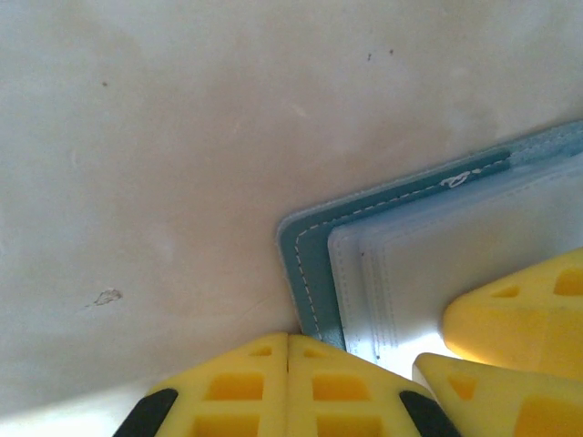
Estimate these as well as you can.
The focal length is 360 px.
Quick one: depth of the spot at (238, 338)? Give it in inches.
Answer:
From the lens, the spot at (238, 338) is about 3.5 inches away.
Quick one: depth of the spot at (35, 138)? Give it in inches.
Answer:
From the lens, the spot at (35, 138) is about 2.4 inches away.
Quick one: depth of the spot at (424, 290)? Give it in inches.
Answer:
From the lens, the spot at (424, 290) is about 3.4 inches away.
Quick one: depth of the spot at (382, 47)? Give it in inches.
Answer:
From the lens, the spot at (382, 47) is about 2.7 inches away.
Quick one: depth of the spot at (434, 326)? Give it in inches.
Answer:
From the lens, the spot at (434, 326) is about 3.6 inches away.
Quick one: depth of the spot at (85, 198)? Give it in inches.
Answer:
From the lens, the spot at (85, 198) is about 2.6 inches away.
